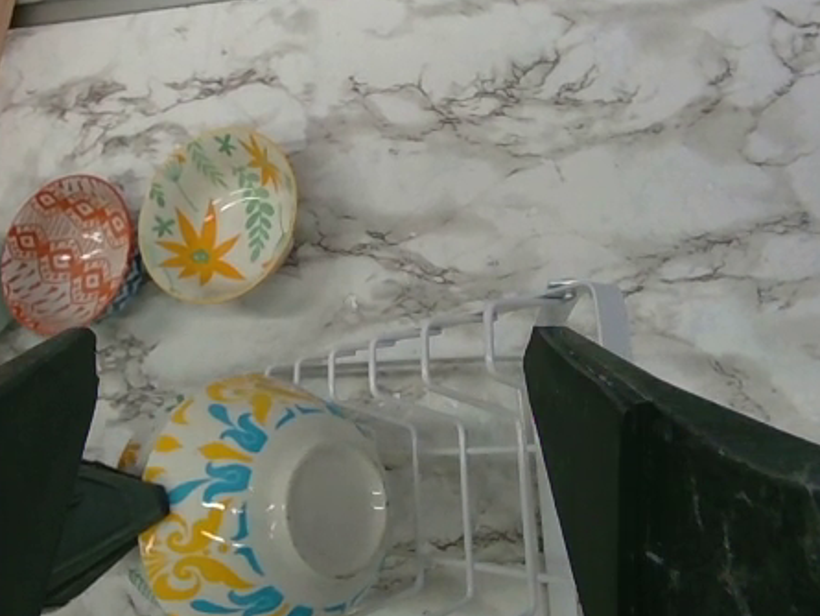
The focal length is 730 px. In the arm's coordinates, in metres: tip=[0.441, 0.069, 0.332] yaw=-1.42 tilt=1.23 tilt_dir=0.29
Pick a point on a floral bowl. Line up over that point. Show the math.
Floral bowl: pixel (264, 550)
Spot straight below the gripper: (521, 434)
Offset right in the picture: about -0.075 m
Offset up in the picture: about -0.051 m
Picture right, in the arm's axes = (cos(yaw), sin(yaw)) = (cos(-1.42), sin(-1.42)) = (0.150, -0.989)
Picture up, in the arm's axes = (-sin(yaw), cos(yaw)) = (0.989, 0.150)
Move = offset right * picture right + offset up * picture up = -0.075 * (0.150, -0.989) + (-0.051) * (0.989, 0.150) = (-0.062, 0.067) m
Goal = tip + move = (0.441, 0.069) + (-0.062, 0.067) = (0.379, 0.136) m
Length of the move = sqrt((-0.062)^2 + 0.067^2) = 0.091 m
Already lined up (within 0.02 m)? 0.091 >= 0.02, so no
